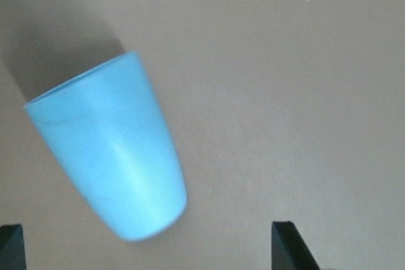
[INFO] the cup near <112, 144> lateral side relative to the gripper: Left.
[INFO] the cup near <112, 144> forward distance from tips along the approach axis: 8.6cm.
